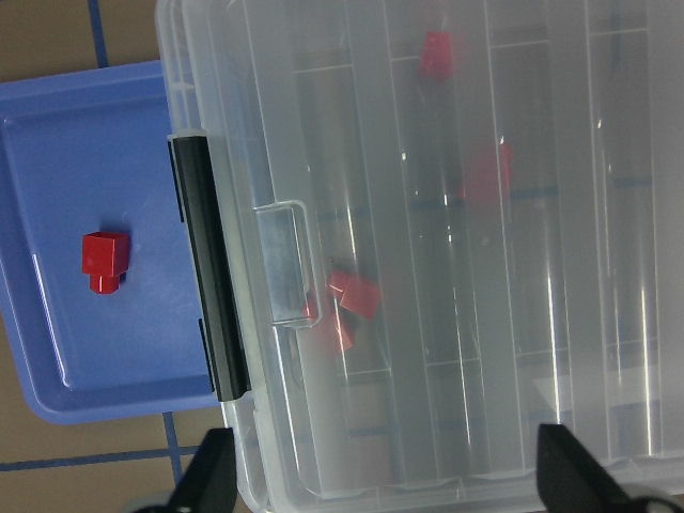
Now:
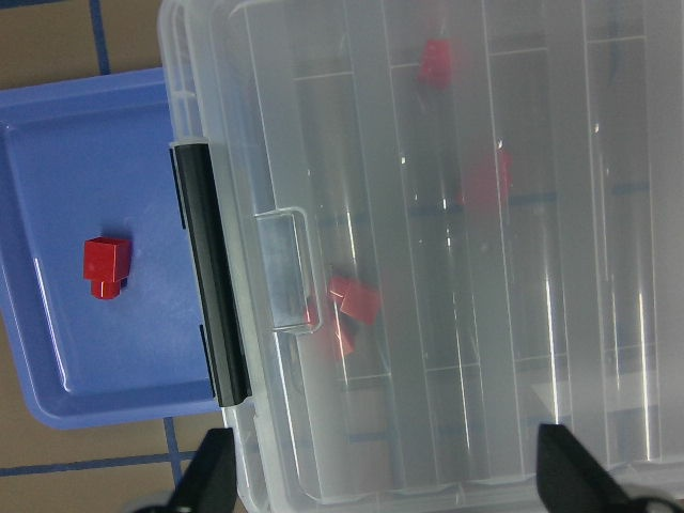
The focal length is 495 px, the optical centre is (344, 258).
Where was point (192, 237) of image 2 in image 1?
[191, 231]
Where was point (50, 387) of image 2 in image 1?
[50, 383]
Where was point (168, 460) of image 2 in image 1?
[167, 454]
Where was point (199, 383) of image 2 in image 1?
[198, 377]
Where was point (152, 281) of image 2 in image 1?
[151, 276]
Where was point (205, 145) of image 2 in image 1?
[204, 138]
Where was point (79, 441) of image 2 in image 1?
[79, 436]
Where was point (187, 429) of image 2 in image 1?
[187, 423]
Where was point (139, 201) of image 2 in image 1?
[138, 195]
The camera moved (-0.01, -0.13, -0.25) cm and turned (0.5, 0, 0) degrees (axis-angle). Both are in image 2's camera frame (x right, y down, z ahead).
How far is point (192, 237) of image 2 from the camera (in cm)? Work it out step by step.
Match in image 1: (191, 231)
Lens distortion: small
With the camera's turn undone = (191, 231) rotated by (-0.5, 0, 0) degrees = (191, 235)
Disparity in y = 235 − 237 = -2 px, too small to triangulate
Estimated depth ≈ 32.0 cm
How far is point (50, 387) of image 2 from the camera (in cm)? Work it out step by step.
Match in image 1: (50, 383)
Lens distortion: small
With the camera's turn undone = (50, 383) rotated by (-0.5, 0, 0) degrees = (49, 388)
Disparity in x = 49 − 50 = -1 px, too small to triangulate
Estimated depth ≈ 50.9 cm
